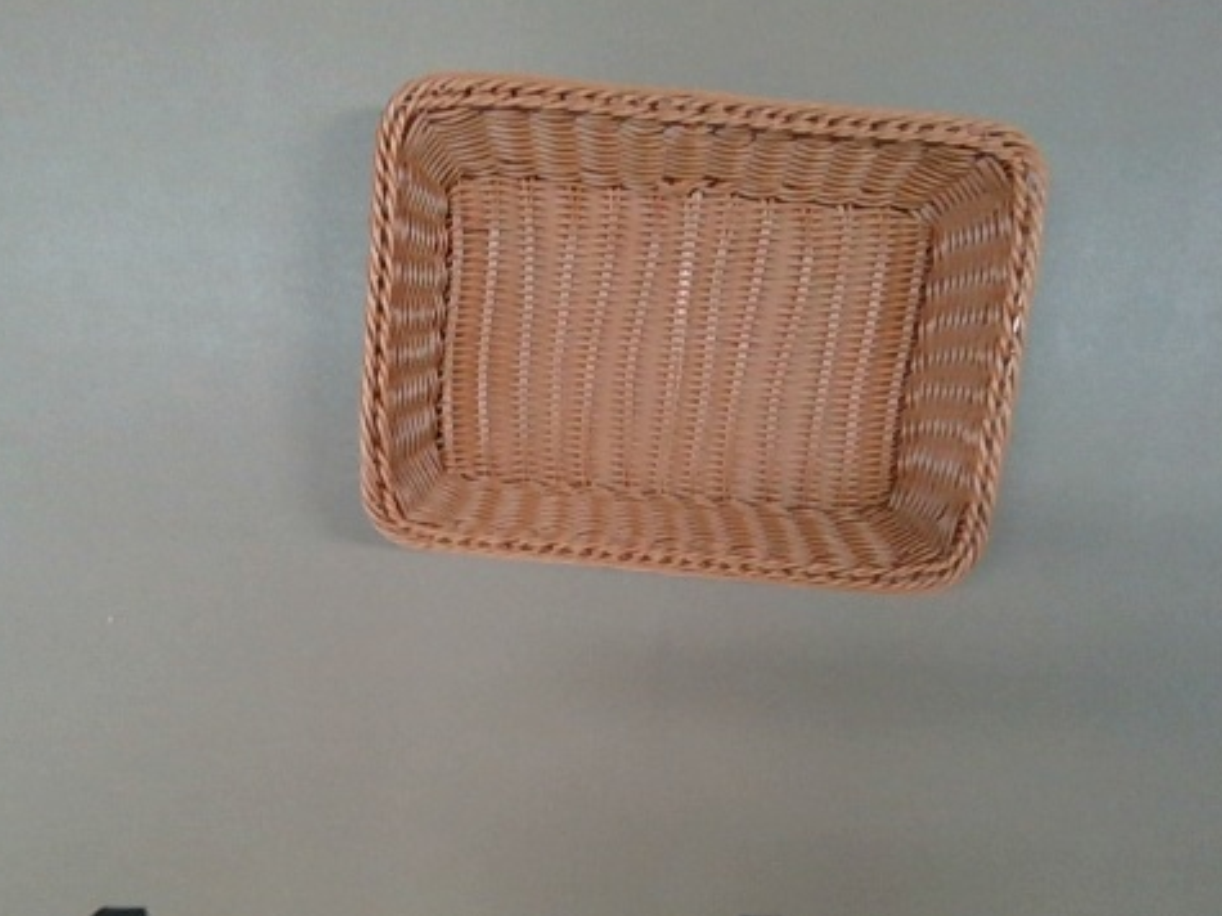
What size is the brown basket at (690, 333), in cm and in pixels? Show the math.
Physical size ≈ 34.2 cm
Opposite edges: (368, 304), (1016, 363)
Size in pixels = √((1016 - 368)² + (363 - 304)²) = 651 px
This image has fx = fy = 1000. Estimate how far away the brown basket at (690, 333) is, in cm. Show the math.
Distance from the camera = focal length × physical size / size in pixels = 1000 × 34.2 / 651 = 52.5 cm
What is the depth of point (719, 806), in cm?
65.3
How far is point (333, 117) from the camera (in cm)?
56.6
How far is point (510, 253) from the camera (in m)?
0.573
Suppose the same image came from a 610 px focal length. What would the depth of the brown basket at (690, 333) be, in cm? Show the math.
Distance from the camera = focal length × physical size / size in pixels = 610 × 34.2 / 651 = 32.0 cm
